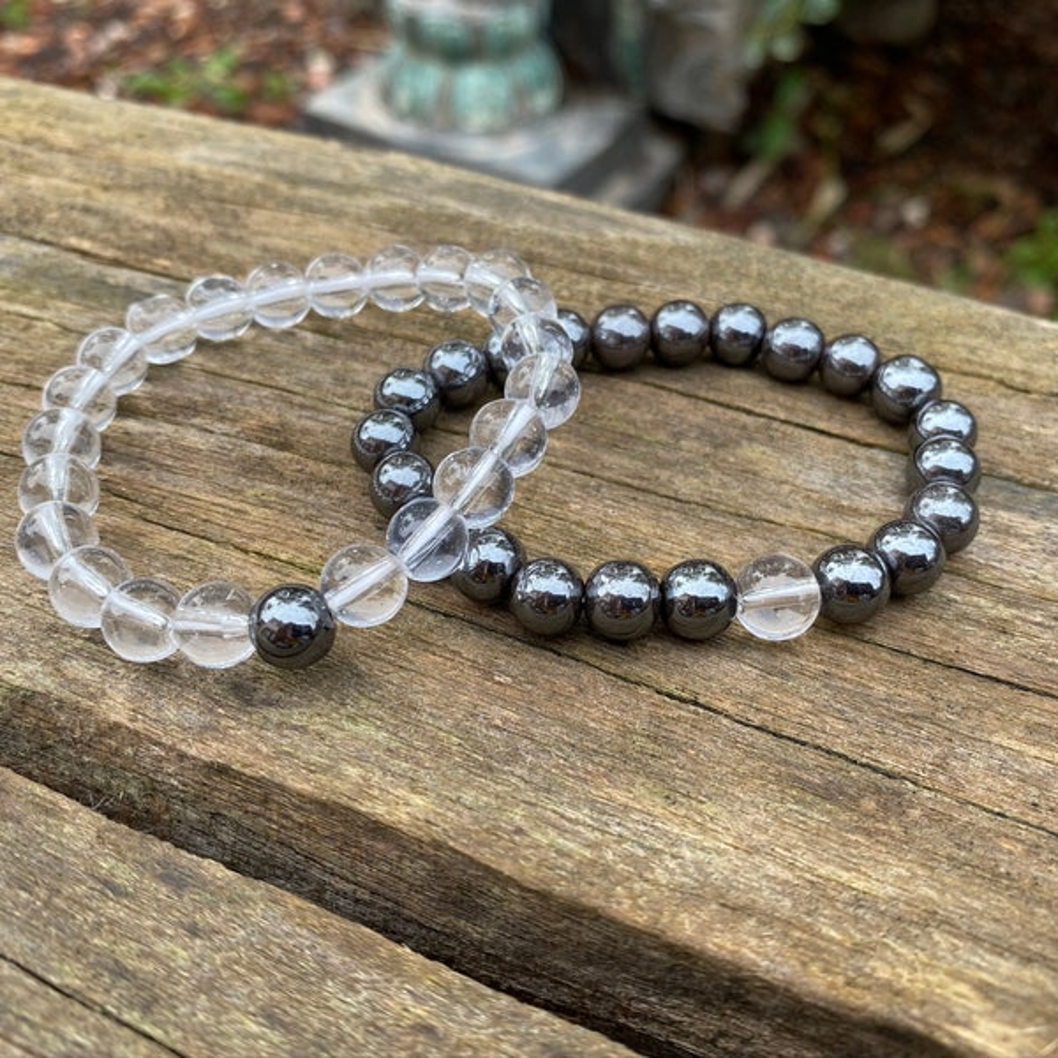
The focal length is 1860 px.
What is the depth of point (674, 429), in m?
0.208
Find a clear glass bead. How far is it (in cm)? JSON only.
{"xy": [778, 598], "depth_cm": 18.2}
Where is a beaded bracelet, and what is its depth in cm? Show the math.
Pixel: (702, 581)
Endpoints: (358, 459), (972, 491)
Apparent size = √((972 - 358)² + (491 - 459)²) = 615 px
Physical size ≈ 6.3 cm
Distance from the camera = focal length × physical size / apparent size = 1860 × 6.3 / 615 = 19.1 cm
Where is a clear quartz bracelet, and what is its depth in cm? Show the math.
Pixel: (355, 563)
Endpoints: (27, 568), (561, 330)
Apparent size = √((561 - 27)² + (568 - 330)²) = 585 px
Physical size ≈ 6.0 cm
Distance from the camera = focal length × physical size / apparent size = 1860 × 6.0 / 585 = 19.1 cm
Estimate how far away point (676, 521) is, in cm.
19.7
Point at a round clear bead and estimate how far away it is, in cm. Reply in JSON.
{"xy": [364, 584], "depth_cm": 17.8}
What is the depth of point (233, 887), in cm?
16.1
